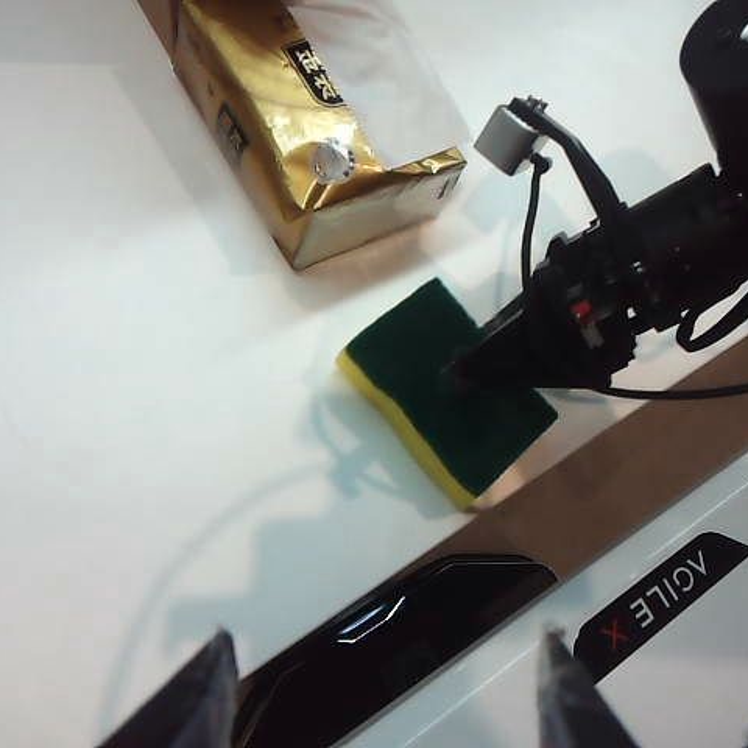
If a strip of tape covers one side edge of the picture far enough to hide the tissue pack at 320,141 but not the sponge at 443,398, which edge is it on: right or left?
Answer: left
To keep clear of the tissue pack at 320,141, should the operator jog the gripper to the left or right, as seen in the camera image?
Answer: right
